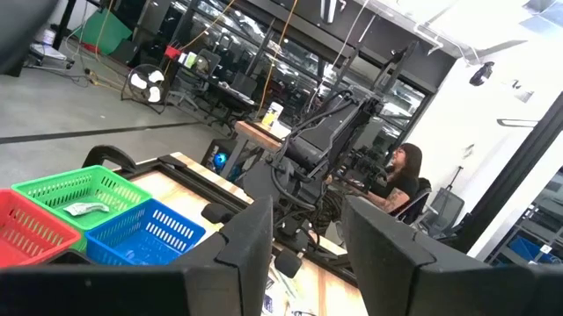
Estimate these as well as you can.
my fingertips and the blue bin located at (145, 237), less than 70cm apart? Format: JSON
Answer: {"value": true}
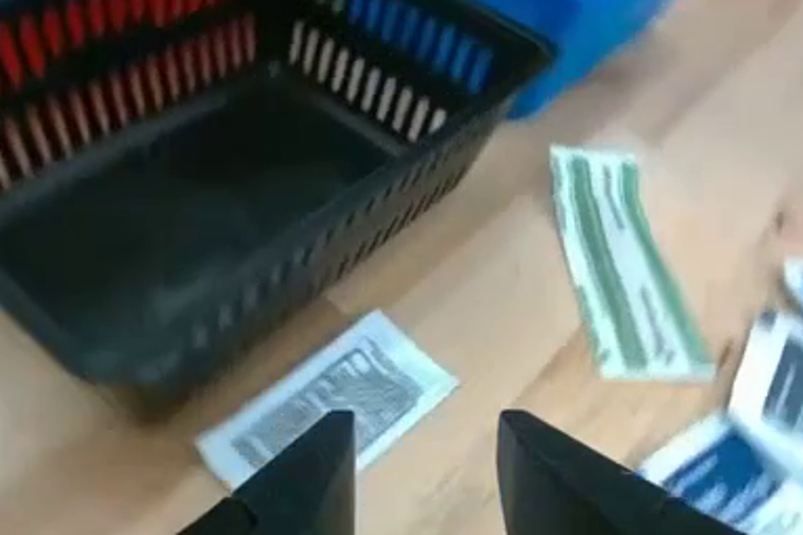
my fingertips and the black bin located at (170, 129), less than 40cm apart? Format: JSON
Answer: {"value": true}
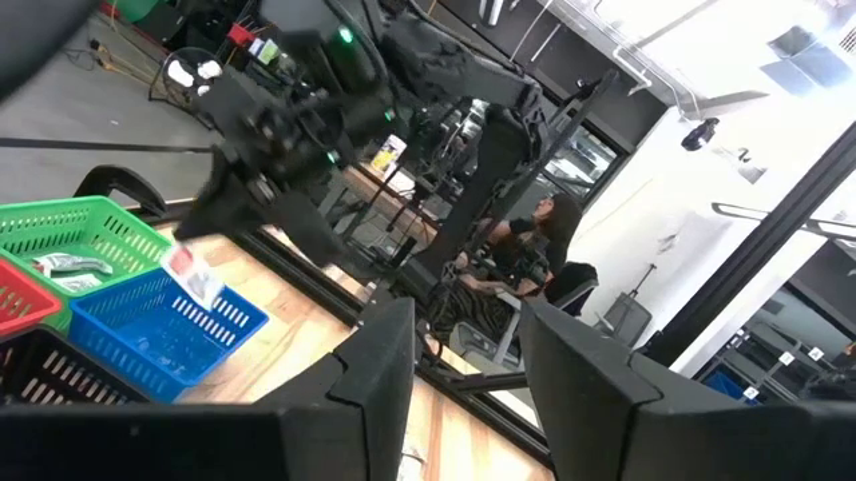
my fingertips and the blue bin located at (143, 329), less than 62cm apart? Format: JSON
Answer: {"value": true}
